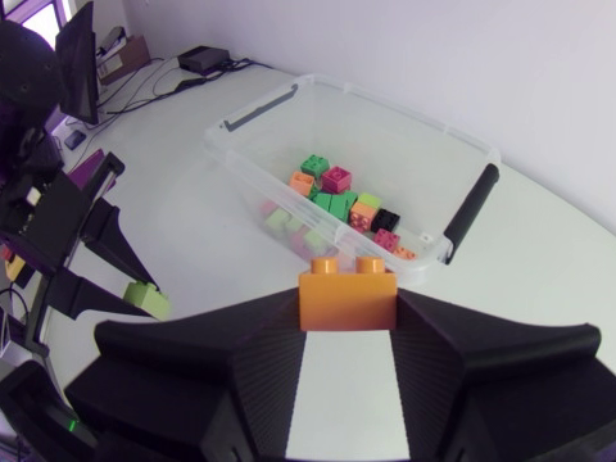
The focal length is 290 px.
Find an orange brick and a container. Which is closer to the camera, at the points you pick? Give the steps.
Orange brick: pixel (345, 300), depth ~ 9.2 cm
Container: pixel (422, 166), depth ~ 34.3 cm
Comparison: 9.2 < 34.3
Closer to the camera: orange brick
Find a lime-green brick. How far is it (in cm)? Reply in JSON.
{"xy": [143, 295], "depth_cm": 17.8}
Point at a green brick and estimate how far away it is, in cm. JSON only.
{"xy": [315, 166], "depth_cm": 43.0}
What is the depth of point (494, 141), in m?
0.529
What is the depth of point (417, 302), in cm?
7.6
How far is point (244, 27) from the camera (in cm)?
77.0
